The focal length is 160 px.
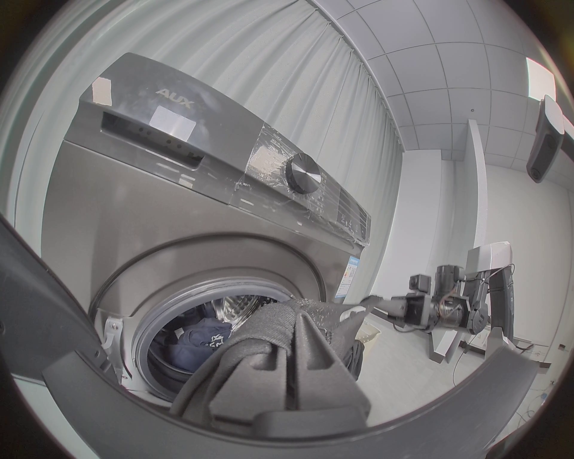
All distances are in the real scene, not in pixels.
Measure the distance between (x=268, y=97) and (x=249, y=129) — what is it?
864mm

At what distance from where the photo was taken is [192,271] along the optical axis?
0.169 meters

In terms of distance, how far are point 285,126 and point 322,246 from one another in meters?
0.856

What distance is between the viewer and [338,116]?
42.89 inches

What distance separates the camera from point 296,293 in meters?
0.288

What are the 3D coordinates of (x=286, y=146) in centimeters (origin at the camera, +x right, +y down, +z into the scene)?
(-0.2, -11.9, 20.9)

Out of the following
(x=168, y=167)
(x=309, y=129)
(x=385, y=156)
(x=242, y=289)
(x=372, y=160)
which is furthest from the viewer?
(x=385, y=156)

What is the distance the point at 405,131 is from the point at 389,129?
1.527 ft

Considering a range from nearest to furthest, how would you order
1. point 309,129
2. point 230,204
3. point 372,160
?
point 230,204 < point 309,129 < point 372,160

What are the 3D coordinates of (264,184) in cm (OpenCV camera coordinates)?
(-2.9, -5.4, 18.6)

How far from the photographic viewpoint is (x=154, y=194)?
0.407 ft

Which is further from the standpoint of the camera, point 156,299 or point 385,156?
point 385,156

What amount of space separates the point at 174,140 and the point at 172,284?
16.2 centimetres

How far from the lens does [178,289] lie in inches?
6.28

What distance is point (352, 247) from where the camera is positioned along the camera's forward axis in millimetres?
364

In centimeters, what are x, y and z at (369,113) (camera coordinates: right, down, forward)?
(94.0, -132.8, 139.4)

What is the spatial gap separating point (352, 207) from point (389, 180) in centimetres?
217.7

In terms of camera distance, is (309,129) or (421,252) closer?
(309,129)

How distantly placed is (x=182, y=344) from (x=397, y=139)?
342.0cm

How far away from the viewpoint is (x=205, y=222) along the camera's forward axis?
162mm

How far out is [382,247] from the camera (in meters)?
2.099

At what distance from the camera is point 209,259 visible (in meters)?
0.180

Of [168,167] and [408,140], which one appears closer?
[168,167]
